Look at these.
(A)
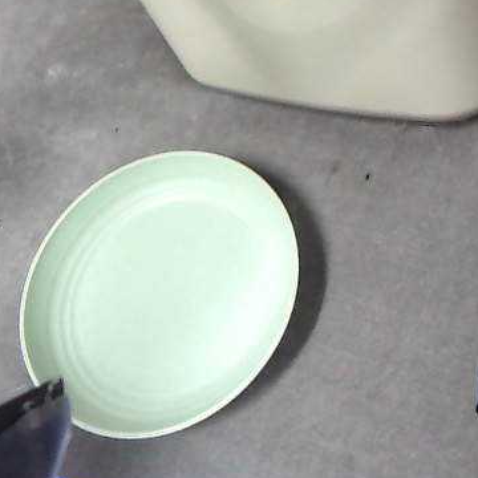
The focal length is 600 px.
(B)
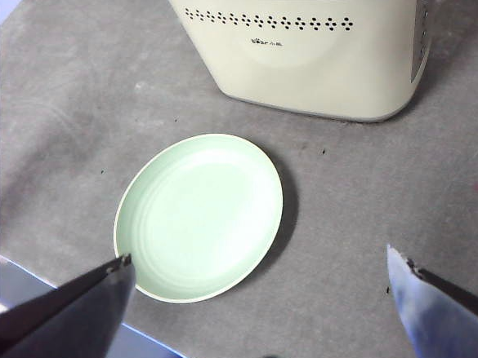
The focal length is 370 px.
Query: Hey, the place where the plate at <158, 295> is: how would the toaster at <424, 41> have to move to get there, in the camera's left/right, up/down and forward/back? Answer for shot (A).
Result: left: 15.7 centimetres, down: 13.6 centimetres, forward: 8.5 centimetres
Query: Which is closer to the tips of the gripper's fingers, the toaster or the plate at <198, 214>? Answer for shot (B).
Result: the toaster
